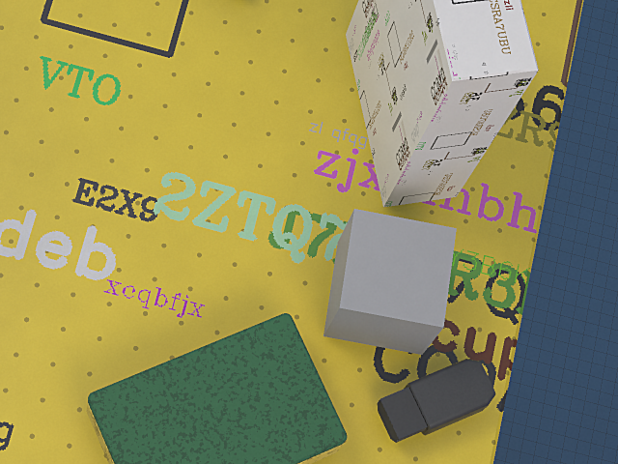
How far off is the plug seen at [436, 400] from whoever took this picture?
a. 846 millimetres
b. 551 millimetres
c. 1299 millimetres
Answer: a
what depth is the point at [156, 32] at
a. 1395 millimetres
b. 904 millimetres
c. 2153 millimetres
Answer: b
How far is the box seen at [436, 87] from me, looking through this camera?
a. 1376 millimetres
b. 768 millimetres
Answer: b
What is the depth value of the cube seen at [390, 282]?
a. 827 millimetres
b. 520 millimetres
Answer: a
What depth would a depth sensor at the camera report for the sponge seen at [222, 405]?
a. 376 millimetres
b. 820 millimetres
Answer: b
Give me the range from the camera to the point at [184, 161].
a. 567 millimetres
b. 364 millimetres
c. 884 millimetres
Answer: c
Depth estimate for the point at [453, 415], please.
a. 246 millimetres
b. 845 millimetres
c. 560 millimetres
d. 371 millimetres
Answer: b
